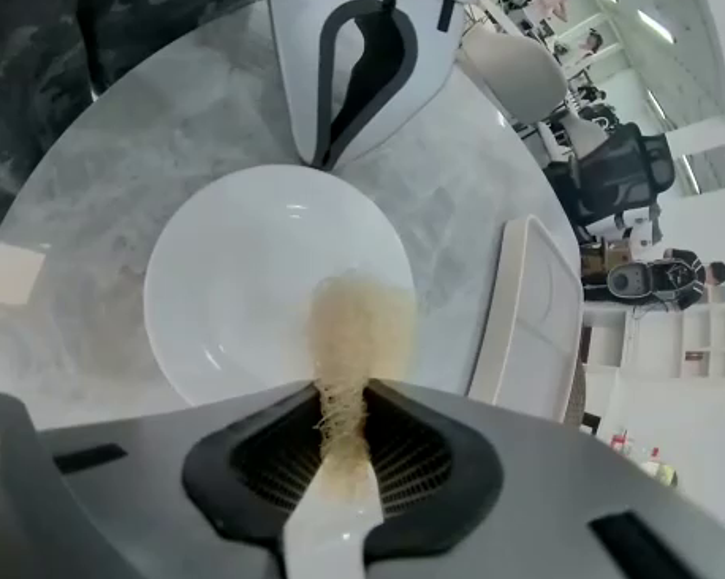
Operator: So which is further, the spot at column 431, row 399 or the spot at column 284, row 184?
Robot: the spot at column 284, row 184
Operator: So which is further, the spot at column 461, row 140 or the spot at column 223, row 121?
Robot: the spot at column 461, row 140
Operator: So which is further, the spot at column 151, row 321 or the spot at column 540, row 380?
Robot: the spot at column 540, row 380
Operator: Please tell me the depth of the spot at column 235, row 361 as seen from the camera. Report lengths in cm.
Robot: 11.9 centimetres
